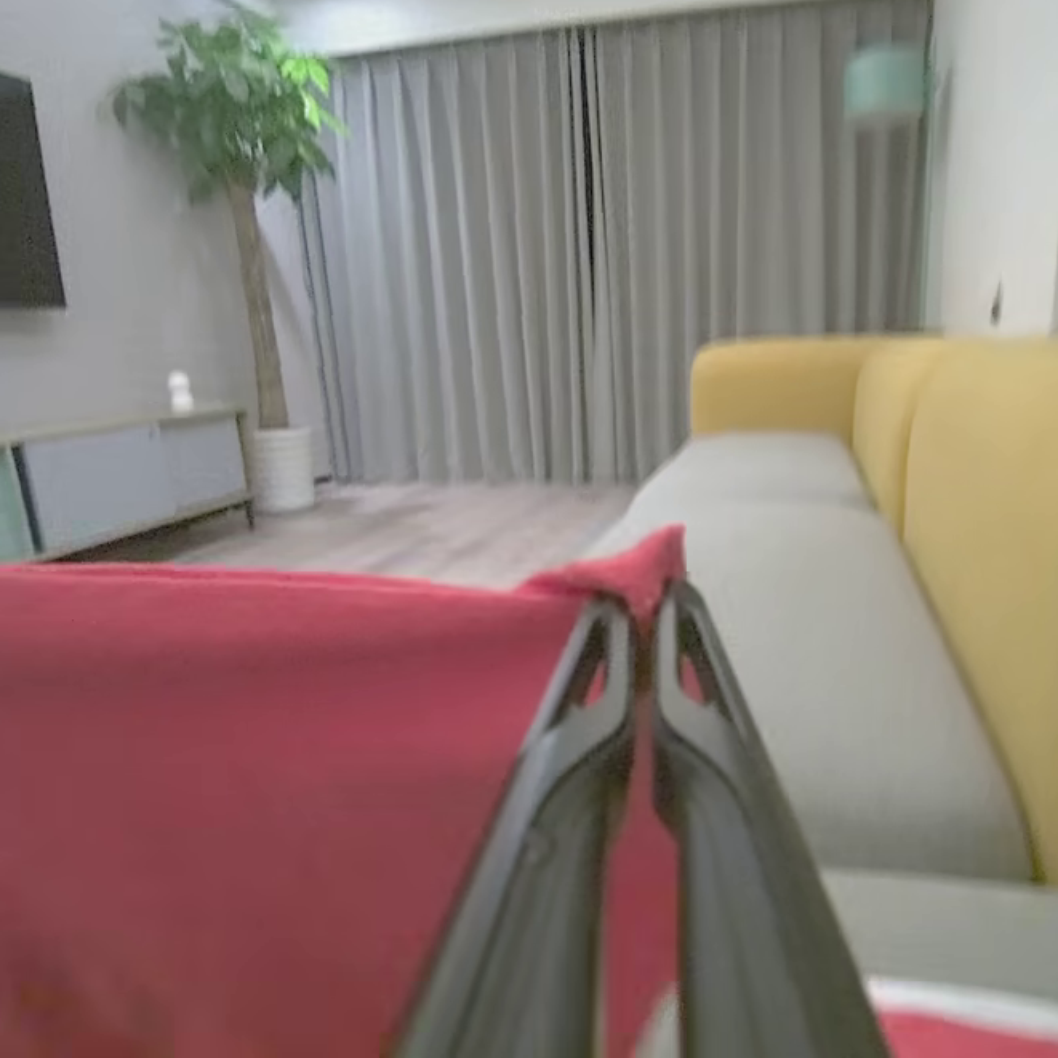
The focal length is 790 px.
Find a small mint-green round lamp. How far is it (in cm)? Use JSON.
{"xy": [887, 68], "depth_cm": 272.4}
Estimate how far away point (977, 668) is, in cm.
85.1
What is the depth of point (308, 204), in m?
3.867
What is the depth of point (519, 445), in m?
3.942
